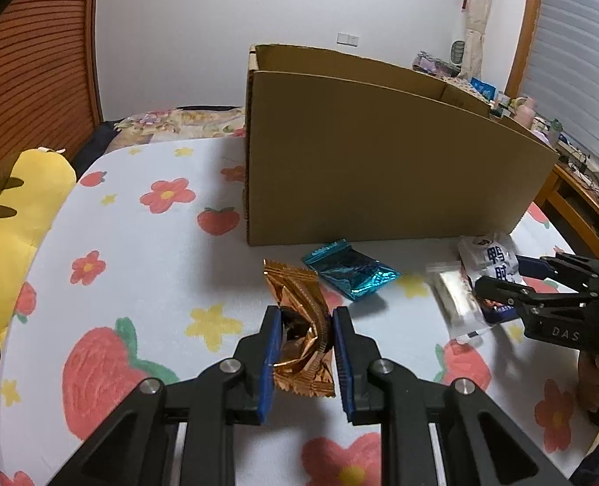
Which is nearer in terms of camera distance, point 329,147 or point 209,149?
point 329,147

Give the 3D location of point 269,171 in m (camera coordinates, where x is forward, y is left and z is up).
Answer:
(0.150, 0.017, 0.041)

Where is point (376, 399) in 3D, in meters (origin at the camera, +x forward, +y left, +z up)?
(0.066, -0.022, -0.045)

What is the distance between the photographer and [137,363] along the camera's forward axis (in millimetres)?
119

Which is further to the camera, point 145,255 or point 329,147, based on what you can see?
point 145,255

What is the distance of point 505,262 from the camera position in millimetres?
184

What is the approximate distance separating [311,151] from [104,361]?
0.563 feet

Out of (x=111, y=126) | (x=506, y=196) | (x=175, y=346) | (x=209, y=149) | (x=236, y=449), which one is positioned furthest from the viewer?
(x=111, y=126)

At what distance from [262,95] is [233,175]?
5.95 inches

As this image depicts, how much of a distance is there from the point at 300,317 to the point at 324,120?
0.10 m

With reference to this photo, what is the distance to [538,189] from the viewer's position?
0.20m

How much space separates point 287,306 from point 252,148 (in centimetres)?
8.4

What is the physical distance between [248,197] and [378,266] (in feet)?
0.30

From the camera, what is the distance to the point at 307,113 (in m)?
0.13

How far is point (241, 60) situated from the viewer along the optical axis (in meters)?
1.55

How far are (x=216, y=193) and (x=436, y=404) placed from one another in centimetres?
22.8

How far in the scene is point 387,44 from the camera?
161.7 centimetres

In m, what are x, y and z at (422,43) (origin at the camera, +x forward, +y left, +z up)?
(1.607, -1.005, 1.683)

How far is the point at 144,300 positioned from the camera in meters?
0.15

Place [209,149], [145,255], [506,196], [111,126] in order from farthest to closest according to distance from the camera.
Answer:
[111,126] > [209,149] > [506,196] > [145,255]

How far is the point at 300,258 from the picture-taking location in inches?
7.55

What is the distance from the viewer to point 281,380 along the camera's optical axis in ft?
0.35

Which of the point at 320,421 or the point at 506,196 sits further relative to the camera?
the point at 506,196
